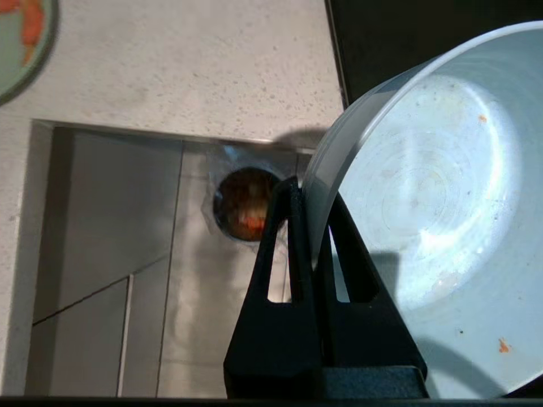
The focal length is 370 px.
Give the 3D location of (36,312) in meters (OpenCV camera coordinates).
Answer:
(-0.278, 0.129, 0.430)

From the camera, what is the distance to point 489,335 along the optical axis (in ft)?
0.45

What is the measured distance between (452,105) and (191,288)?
3.672 feet

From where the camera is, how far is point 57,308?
47.7 cm

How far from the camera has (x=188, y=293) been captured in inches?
45.73

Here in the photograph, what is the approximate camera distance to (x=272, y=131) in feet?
1.21

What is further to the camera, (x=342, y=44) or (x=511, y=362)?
(x=342, y=44)

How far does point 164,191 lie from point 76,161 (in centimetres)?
44.9

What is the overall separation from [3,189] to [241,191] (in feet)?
1.93

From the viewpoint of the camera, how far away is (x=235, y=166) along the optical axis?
2.888 ft

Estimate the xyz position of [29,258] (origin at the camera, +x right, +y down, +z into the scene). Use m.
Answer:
(-0.247, 0.056, 0.372)

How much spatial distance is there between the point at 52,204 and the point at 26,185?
3.20 inches

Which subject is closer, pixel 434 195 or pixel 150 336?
pixel 434 195

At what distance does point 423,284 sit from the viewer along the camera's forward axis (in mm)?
153

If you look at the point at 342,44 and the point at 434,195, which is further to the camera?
the point at 342,44

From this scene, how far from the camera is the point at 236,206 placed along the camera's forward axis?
35.89 inches

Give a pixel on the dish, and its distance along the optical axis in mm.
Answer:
[465,215], 153 mm

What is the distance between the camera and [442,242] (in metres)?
0.15

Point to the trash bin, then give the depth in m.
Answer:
(245, 203), 0.915 m
